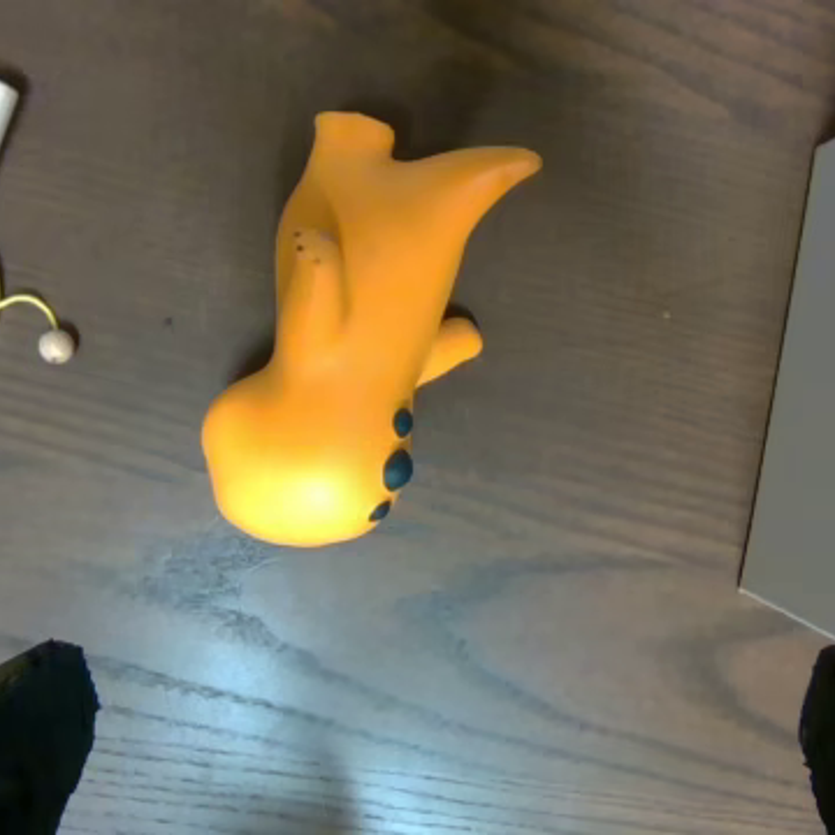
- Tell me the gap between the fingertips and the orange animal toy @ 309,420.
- About 0.140 m.
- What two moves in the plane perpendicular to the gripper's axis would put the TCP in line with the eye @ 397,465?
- Left: 0.012 m; down: 0.044 m.
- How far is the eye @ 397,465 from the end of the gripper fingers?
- About 0.142 m.
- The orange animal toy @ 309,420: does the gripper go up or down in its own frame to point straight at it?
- Down.
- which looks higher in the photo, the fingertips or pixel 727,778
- The fingertips.
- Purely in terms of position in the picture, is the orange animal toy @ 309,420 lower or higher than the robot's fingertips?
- Higher.
